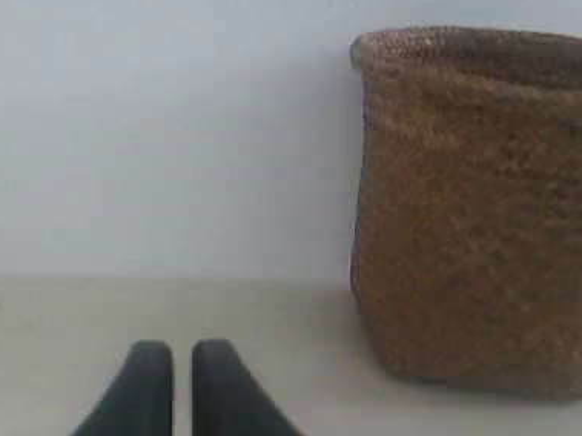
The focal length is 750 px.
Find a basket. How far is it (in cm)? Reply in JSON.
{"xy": [504, 208], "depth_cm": 48.8}
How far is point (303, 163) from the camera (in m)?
0.680
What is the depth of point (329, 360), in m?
0.591
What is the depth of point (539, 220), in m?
0.483
